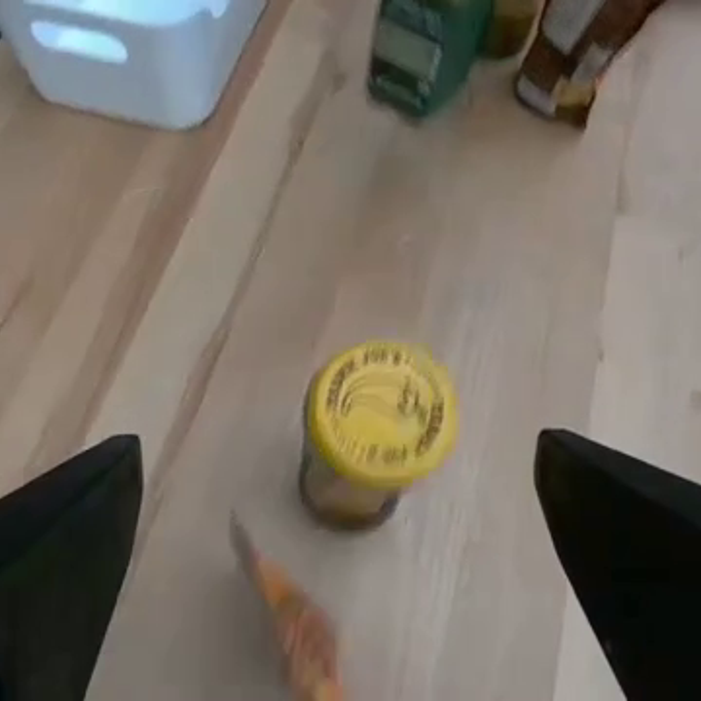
<question>Suppose the green-lidded jar @ <404, 51> and the yellow-lidded jar @ <378, 411> traded spots. Would the green-lidded jar @ <404, 51> then be farther from the camera than the yellow-lidded jar @ <378, 411>?
Options: yes | no</question>
<answer>no</answer>
<question>If the arm drove the camera straight at either of the yellow-lidded jar @ <378, 411> or the brown packet @ <587, 28> at the same speed, which would leave more time to stop before impact?
Options: the yellow-lidded jar | the brown packet</question>
<answer>the brown packet</answer>
<question>Measuring how far the brown packet @ <587, 28> is from the green-lidded jar @ <404, 51>, with the tape's end hooked on the brown packet @ <587, 28>, which way does the tape run across the photo: left or right?
Options: left | right</question>
<answer>left</answer>
<question>If a flashlight at the brown packet @ <587, 28> were aimed straight at the green-lidded jar @ <404, 51>, which way across the photo would its beam point, left or right?
Options: right | left</question>
<answer>left</answer>
